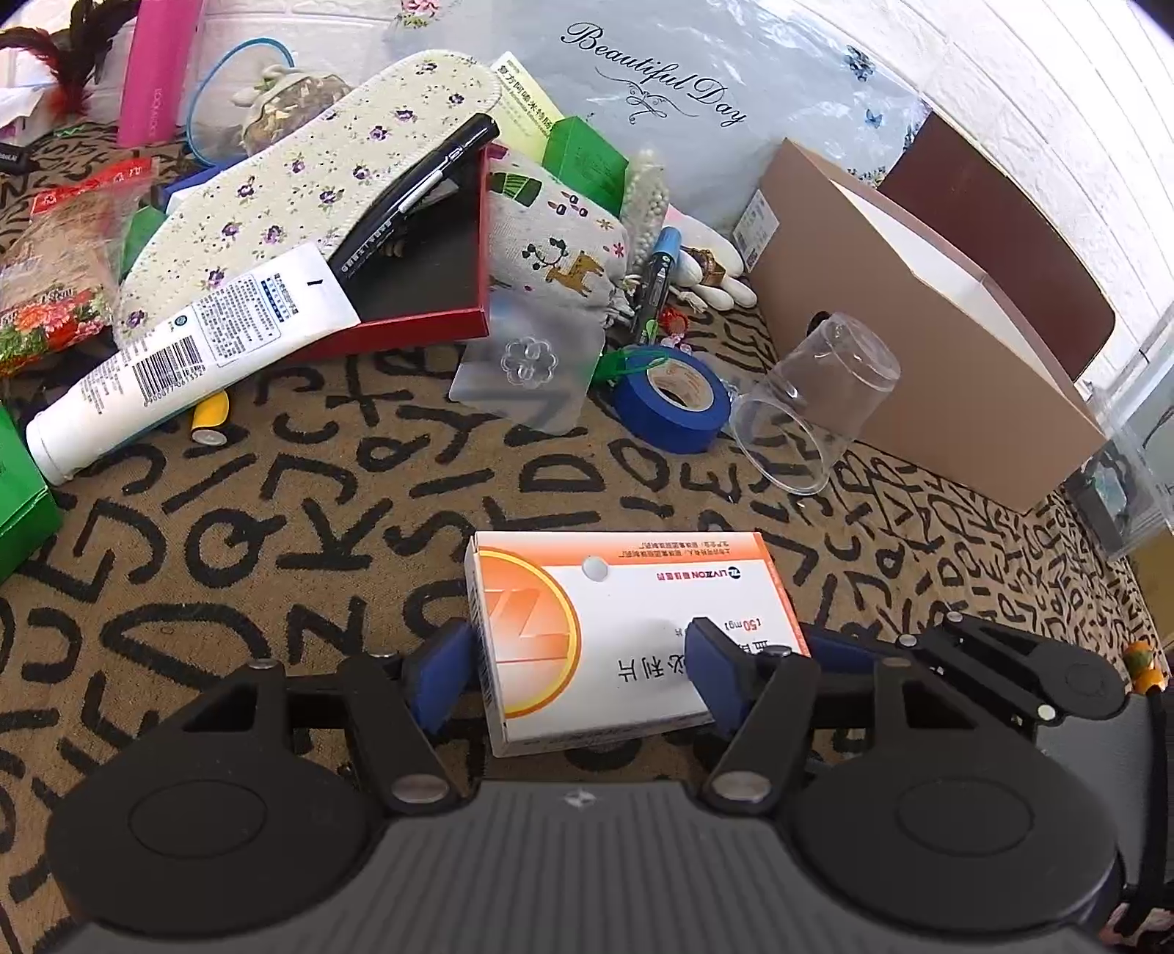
Operator: If the picture were mirrored top-to-bottom, would the blue tape roll then sit nearer the top edge than the flowered insole?
Robot: Yes
Operator: If the flowered insole were moved to the other side of the blue tape roll, which way would it travel in the picture, left or right?
Robot: Right
Operator: Should a rope on the flowered insole be pulled rightwards to centre it in the frame?
Robot: Yes
